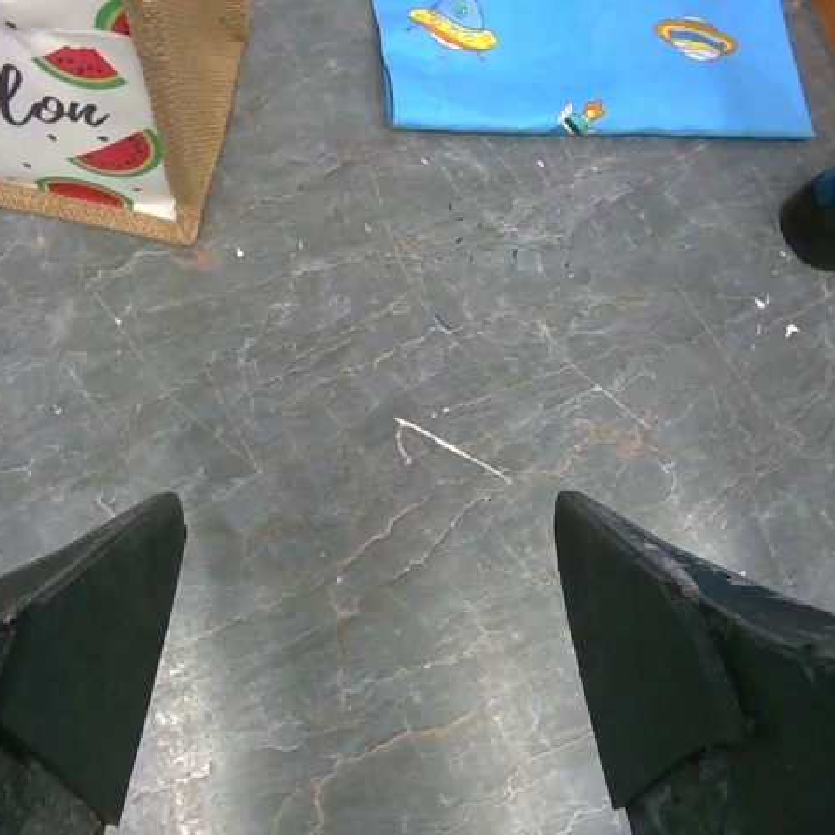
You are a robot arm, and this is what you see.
- Question for the scene: gripper goes 80 centimeters ahead in its facing direction — is the blue patterned cloth at 700,68 still beyond it? (Y/N)
- N
- Question for the scene: gripper goes 40 centimeters ahead in its facing direction — is the watermelon-printed bag at 80,112 still beyond it? (Y/N)
- N
- From the wrist camera, does the blue patterned cloth at 700,68 show up left or right of the gripper?
- right
- Relative to the gripper, is the watermelon-printed bag at 80,112 on the left? (Y/N)
- Y
